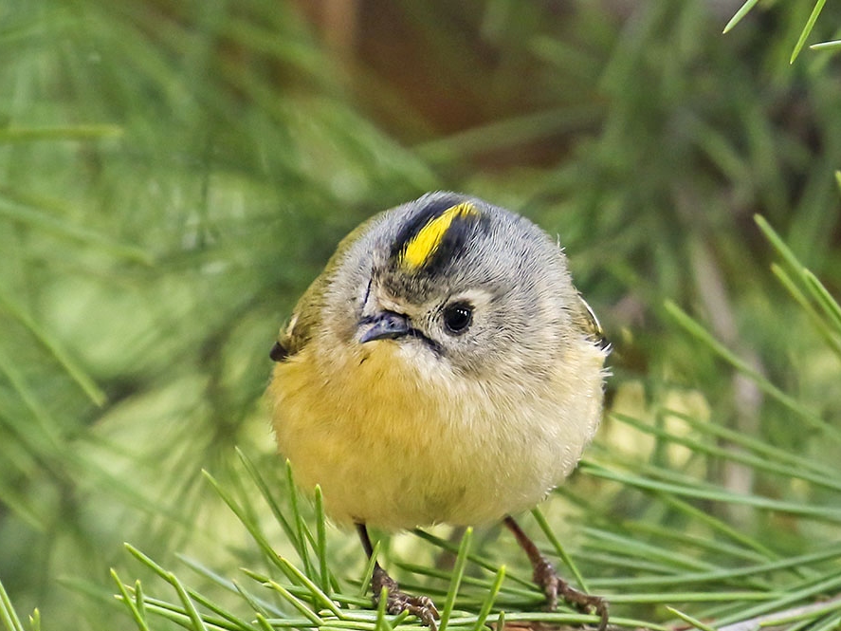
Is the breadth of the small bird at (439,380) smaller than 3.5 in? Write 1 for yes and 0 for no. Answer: 1
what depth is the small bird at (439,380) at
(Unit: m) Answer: 0.223 m
